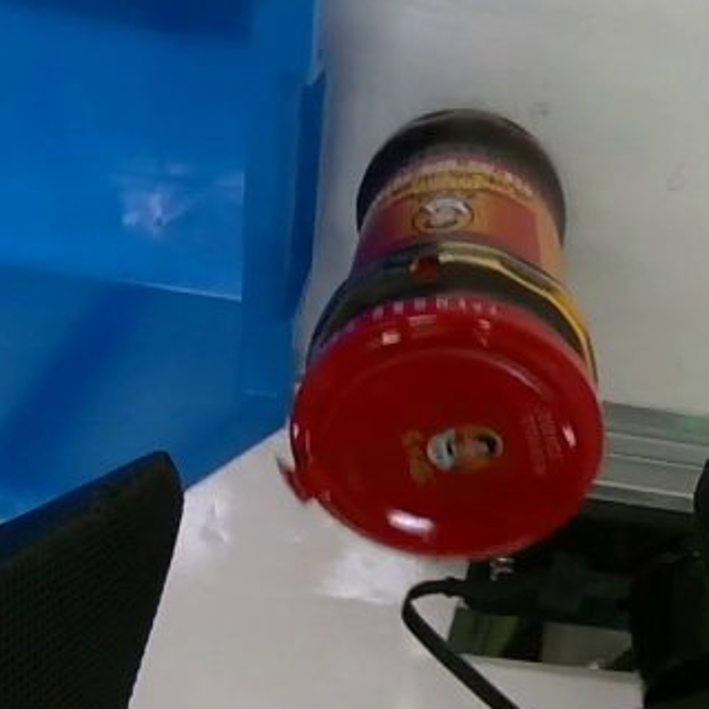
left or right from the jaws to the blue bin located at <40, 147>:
left
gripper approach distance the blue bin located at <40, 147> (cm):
15.5
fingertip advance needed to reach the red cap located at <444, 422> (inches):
0.9
